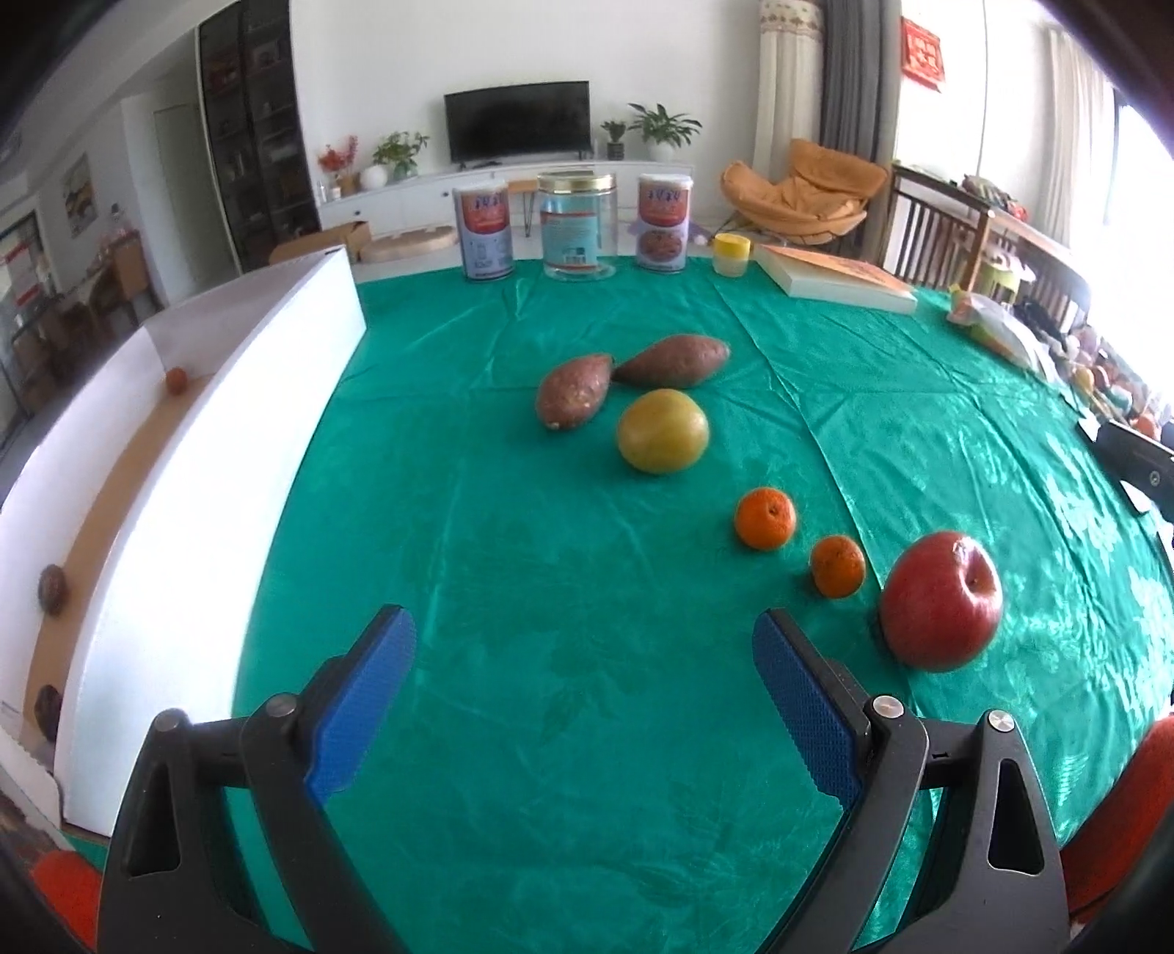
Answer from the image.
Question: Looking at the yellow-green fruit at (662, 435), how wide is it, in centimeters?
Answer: Around 5.0 cm, I'd say.

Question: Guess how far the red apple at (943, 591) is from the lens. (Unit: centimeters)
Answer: Around 14.4 cm.

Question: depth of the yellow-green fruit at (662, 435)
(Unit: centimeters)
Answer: Close to 24.4 cm.

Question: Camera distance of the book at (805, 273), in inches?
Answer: Approximately 18.2 in.

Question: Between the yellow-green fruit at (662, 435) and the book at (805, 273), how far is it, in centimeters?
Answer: Just about 39.2 cm.

